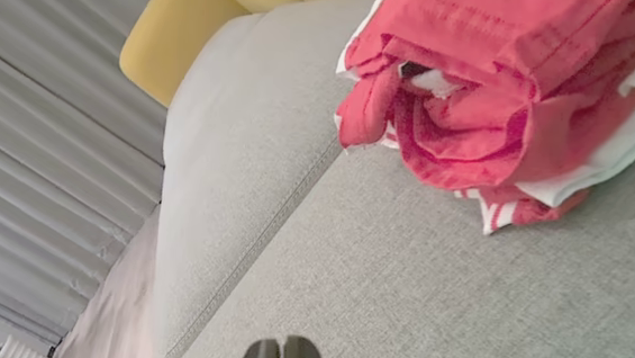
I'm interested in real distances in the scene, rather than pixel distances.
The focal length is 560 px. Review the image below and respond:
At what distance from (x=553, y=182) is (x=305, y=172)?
16.38 inches

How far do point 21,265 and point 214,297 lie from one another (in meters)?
3.567

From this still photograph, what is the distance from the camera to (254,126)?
2.427 feet

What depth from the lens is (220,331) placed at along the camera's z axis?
38.6 cm

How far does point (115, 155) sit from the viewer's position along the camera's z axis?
356.9 centimetres

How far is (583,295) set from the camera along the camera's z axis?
17.2cm

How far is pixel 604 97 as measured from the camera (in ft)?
0.648

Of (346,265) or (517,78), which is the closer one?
(517,78)

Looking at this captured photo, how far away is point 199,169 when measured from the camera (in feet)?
2.840

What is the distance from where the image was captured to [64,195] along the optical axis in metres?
3.569

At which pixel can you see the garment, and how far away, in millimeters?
(568, 20), 183 millimeters

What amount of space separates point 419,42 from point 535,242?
0.273ft

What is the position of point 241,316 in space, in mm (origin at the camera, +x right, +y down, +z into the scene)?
(-51, 92, 365)

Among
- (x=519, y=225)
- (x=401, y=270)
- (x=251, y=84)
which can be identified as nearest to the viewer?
(x=519, y=225)

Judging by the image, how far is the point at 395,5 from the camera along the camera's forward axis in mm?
269

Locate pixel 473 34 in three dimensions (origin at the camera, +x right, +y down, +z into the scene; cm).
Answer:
(5.2, -4.7, 20.8)

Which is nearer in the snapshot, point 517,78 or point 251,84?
point 517,78

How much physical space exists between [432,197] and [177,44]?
8.492 ft
